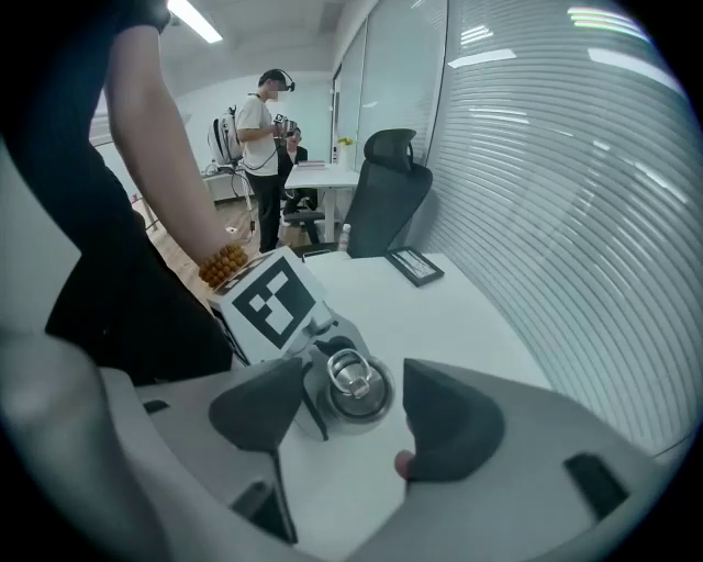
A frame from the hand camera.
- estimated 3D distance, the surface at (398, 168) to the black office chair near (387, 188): 101 mm
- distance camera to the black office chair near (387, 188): 658 mm
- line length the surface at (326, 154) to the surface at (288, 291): 3798 mm
